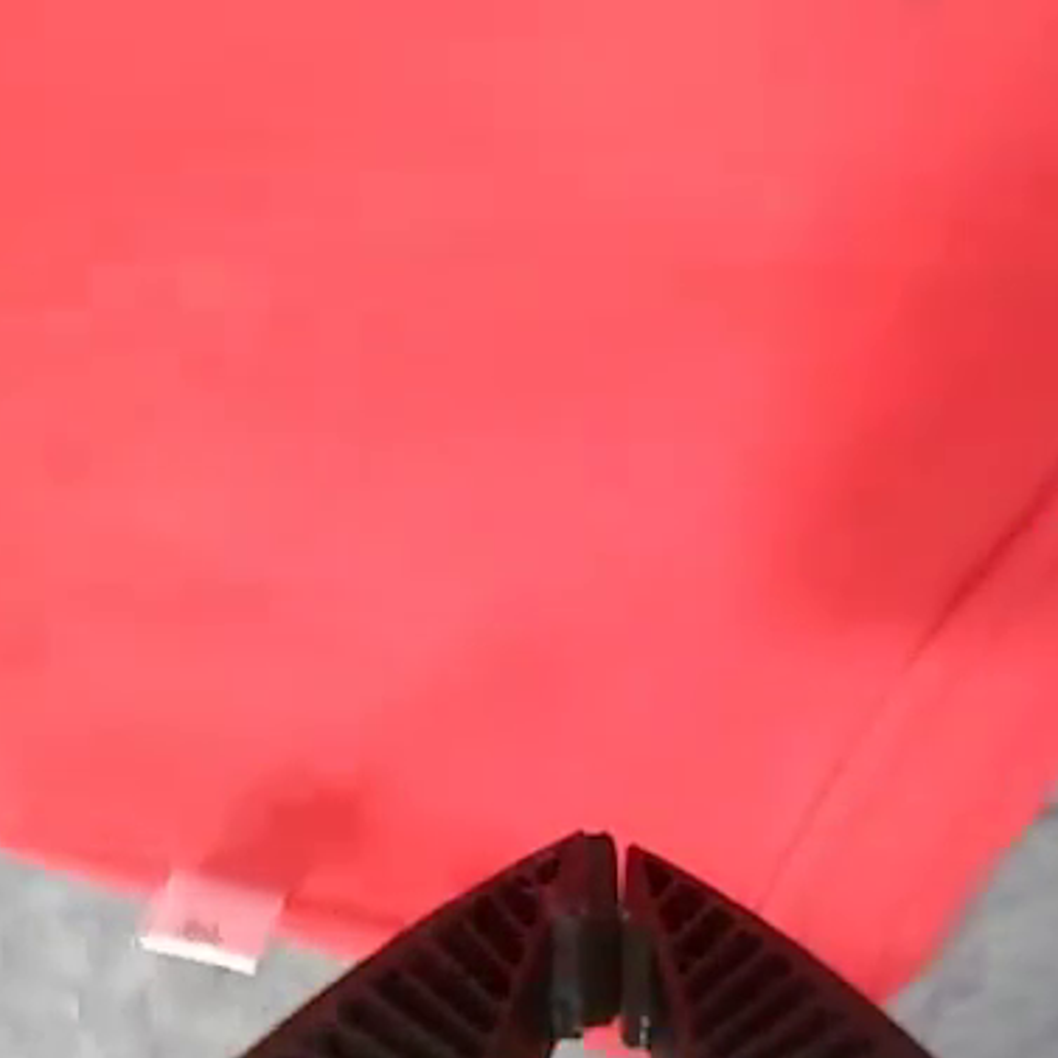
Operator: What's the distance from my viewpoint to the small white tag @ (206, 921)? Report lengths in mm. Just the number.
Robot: 194
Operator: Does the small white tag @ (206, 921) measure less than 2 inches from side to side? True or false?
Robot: true
